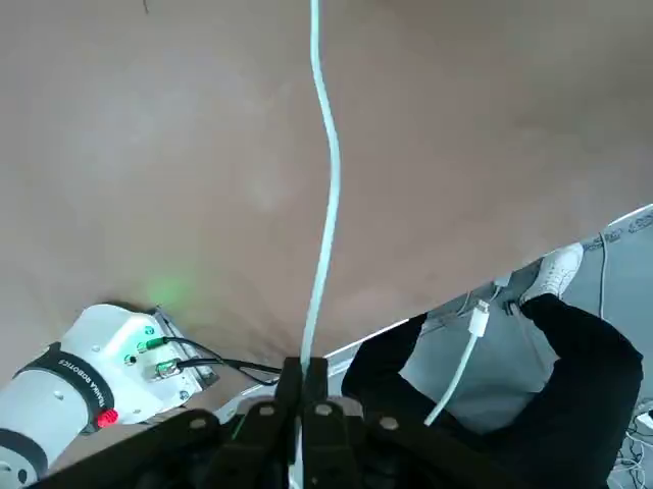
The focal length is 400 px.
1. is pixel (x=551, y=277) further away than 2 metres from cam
nope
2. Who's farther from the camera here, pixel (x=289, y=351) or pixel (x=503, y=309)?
Pixel (x=503, y=309) is farther.
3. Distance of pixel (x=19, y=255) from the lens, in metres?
Close to 0.630 metres.
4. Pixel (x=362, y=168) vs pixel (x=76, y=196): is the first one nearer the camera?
yep
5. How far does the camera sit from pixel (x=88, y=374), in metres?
Maybe 0.536 metres.
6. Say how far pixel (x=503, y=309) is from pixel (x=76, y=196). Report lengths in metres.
It comes to 1.236 metres.
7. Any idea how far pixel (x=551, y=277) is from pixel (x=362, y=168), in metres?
~0.993 metres
